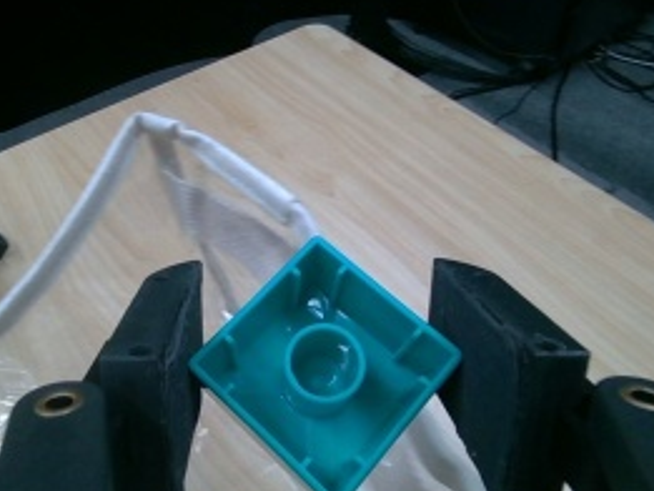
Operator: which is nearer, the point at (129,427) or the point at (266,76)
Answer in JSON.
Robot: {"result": "point at (129,427)"}
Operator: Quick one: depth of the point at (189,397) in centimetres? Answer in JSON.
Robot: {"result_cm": 8.3}
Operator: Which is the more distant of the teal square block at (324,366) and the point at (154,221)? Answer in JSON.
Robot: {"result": "point at (154,221)"}
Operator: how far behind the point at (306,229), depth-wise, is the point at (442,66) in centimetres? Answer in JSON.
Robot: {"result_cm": 154.7}
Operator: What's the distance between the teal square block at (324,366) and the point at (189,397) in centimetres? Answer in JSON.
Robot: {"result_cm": 2.3}
